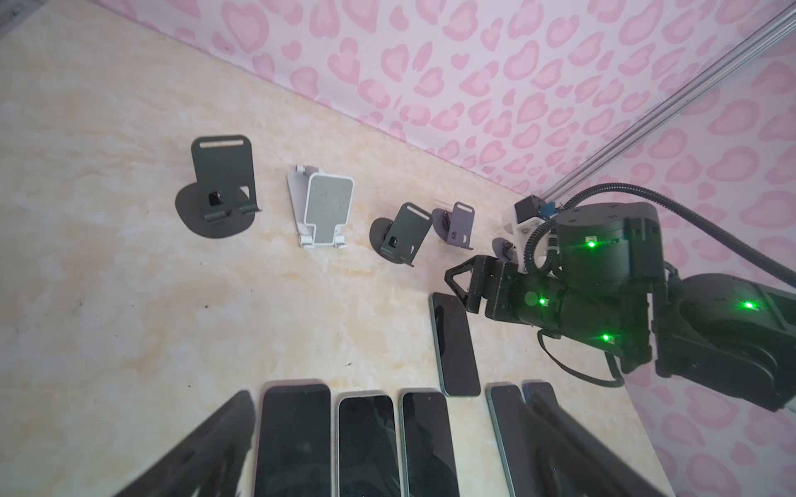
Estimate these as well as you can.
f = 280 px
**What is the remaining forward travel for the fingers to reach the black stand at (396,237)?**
approximately 13.0 inches

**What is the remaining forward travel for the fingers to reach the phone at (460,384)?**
approximately 8.6 inches

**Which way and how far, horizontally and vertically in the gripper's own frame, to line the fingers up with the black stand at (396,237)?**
0.7 inches to the right / 3.6 inches down

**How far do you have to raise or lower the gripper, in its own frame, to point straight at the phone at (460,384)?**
10.3 inches down

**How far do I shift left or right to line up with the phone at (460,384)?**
4.3 inches to the right

